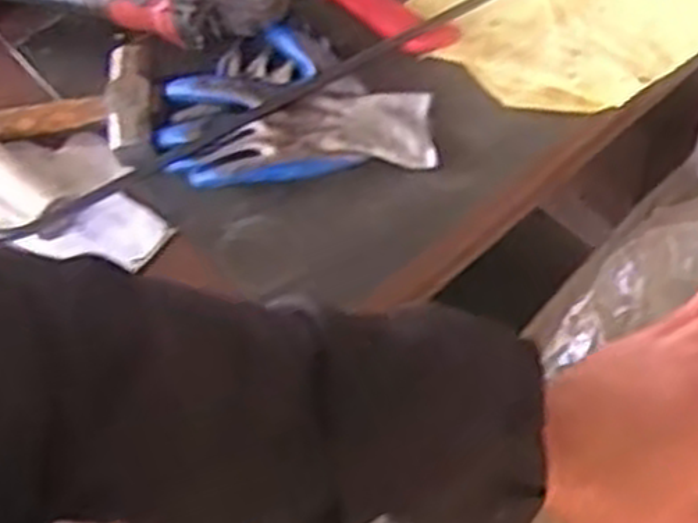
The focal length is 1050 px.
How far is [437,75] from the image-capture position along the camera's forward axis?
0.877m

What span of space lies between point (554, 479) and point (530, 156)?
407 mm

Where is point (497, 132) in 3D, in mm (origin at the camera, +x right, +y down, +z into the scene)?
(120, -104, 839)

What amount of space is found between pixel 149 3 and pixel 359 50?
6.97 inches

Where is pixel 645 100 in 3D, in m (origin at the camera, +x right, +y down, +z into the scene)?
(0.250, -0.135, 0.865)

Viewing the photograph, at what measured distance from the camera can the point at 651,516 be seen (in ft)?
1.496

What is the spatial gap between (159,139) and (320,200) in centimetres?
13.7

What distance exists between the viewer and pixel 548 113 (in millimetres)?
847

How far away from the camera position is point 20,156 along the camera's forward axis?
2.891 ft

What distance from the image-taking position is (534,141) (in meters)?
0.830

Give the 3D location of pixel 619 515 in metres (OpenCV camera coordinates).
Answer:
(0.119, 0.111, 0.457)

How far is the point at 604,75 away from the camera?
0.865m

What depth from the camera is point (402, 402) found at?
17.52 inches

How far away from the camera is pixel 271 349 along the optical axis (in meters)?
0.442

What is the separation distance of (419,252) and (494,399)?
40.3 centimetres

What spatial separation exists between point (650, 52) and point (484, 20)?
5.70 inches

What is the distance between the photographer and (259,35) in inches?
35.11

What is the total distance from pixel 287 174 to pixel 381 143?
0.079 m
